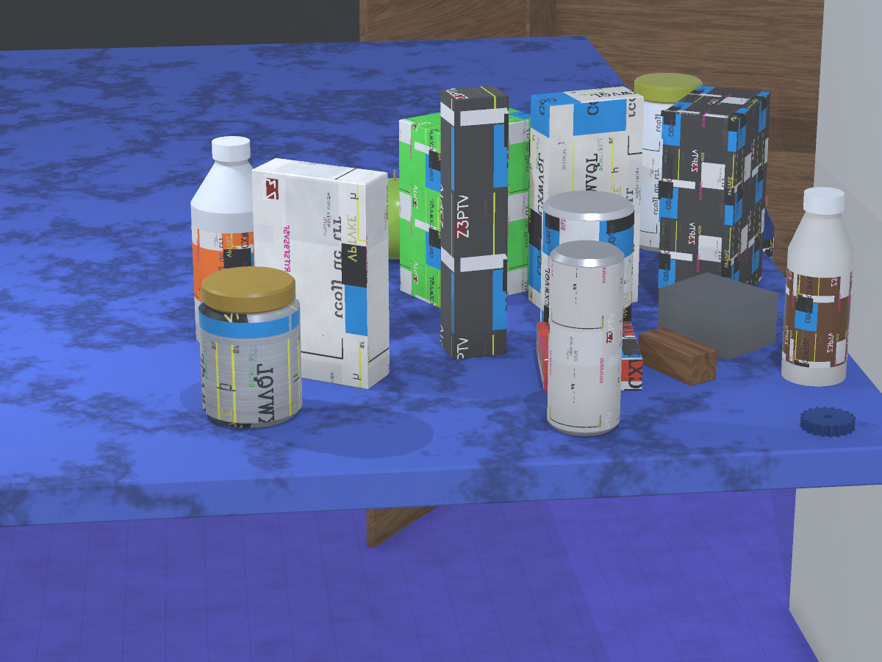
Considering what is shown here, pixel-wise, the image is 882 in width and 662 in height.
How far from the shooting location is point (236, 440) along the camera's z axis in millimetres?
1591

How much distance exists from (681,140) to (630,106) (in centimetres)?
5.0

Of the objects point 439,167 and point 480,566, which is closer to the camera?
point 439,167

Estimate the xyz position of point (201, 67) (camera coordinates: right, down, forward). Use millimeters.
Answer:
(-294, -323, 2711)

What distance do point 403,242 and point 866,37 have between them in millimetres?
1056

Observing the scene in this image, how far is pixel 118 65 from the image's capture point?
2723 mm

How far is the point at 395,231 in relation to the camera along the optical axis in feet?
6.403

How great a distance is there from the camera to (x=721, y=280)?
1.800 meters

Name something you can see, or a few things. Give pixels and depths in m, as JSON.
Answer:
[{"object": "bottle", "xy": [818, 293], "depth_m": 1.667}, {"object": "gear", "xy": [827, 421], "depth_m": 1.602}]

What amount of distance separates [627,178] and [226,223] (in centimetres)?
34.1

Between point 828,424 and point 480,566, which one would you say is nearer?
point 828,424

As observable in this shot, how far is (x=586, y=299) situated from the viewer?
5.116 feet

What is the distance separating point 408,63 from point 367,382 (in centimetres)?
110.8

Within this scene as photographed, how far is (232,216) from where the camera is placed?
1732 millimetres

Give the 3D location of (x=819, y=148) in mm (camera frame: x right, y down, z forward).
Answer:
(507, -244, 2964)

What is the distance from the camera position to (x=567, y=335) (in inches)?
61.94

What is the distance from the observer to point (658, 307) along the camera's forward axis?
178.7 cm

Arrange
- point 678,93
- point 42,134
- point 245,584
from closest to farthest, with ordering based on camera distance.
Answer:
point 678,93, point 42,134, point 245,584
